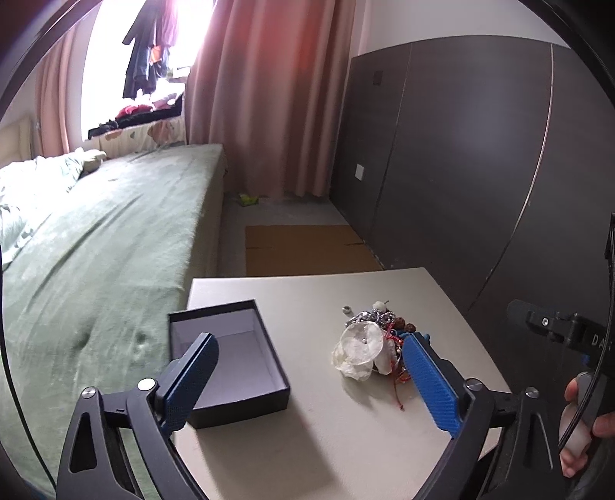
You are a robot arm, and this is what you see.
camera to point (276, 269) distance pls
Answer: 1109 mm.
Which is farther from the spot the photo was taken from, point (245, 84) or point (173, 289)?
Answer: Point (245, 84).
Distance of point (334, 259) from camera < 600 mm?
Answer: No.
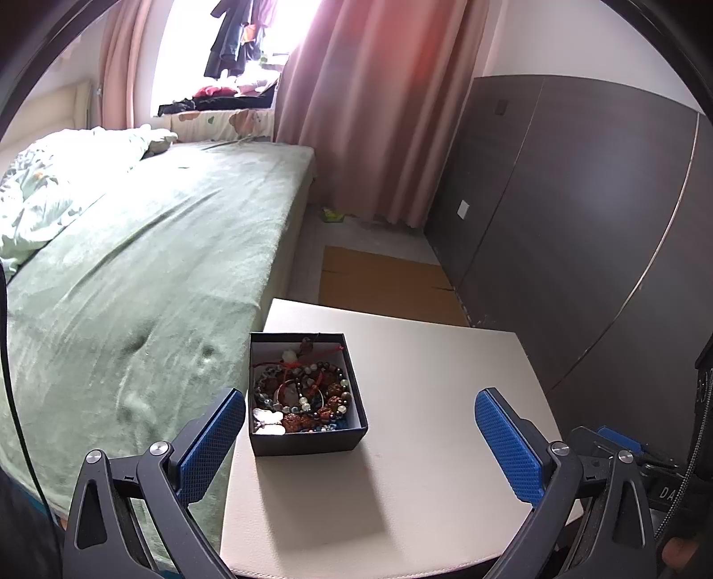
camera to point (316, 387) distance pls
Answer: 278 mm.
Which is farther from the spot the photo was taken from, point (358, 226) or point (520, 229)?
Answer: Point (358, 226).
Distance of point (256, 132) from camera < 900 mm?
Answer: No.
